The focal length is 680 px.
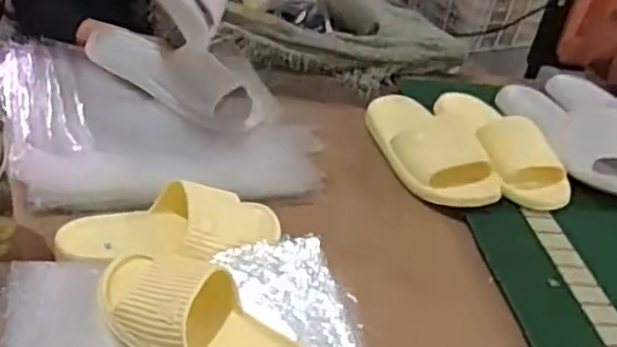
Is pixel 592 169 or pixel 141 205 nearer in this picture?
pixel 141 205

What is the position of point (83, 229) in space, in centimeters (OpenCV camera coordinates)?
(-24.1, 5.9, 70.1)

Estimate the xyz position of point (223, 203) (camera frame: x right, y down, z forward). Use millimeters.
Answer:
(-95, 33, 748)

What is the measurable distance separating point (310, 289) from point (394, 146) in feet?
1.073

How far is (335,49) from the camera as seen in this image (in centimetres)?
118.0

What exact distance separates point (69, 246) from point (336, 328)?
0.289 meters

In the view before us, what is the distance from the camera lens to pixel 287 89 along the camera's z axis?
1.113 m

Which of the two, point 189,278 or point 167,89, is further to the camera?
point 167,89

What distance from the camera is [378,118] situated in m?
1.041

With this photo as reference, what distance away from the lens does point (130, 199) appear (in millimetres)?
775

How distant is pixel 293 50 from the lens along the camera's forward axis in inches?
45.84

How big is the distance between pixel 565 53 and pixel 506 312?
1134 mm

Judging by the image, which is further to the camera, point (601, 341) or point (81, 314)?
point (601, 341)

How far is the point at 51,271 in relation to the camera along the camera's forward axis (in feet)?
2.073

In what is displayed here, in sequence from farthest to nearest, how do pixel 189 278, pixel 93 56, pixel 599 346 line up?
pixel 93 56 → pixel 599 346 → pixel 189 278

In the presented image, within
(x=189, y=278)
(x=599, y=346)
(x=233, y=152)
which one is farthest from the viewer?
(x=233, y=152)

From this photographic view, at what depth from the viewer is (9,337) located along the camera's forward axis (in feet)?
1.843

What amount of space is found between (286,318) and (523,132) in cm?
50.0

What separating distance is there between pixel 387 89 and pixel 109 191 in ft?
1.829

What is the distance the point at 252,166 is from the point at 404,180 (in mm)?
201

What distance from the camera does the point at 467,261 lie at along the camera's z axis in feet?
2.675

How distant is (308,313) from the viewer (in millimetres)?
668

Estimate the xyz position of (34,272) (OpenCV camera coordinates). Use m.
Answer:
(-0.265, 0.095, 0.626)
